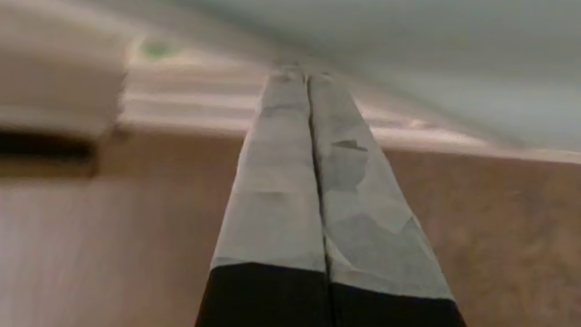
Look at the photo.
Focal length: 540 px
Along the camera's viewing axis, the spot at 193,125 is 94.3 cm out.
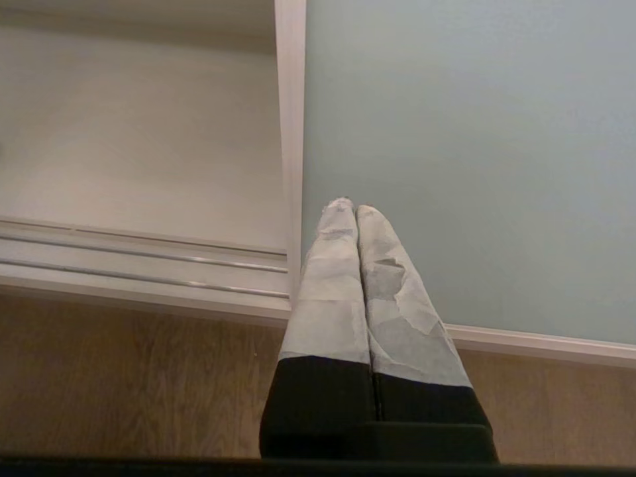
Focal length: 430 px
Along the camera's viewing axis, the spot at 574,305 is 52.8 cm out.
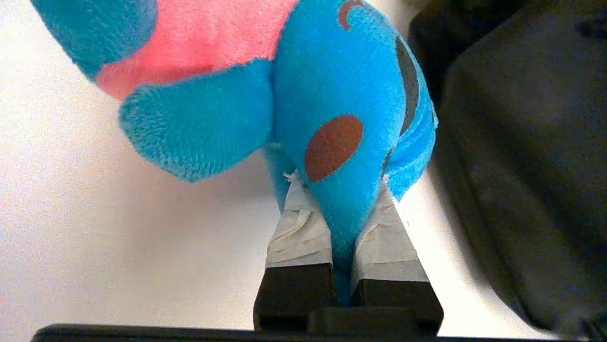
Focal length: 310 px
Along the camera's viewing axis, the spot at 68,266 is 19.4 cm out.
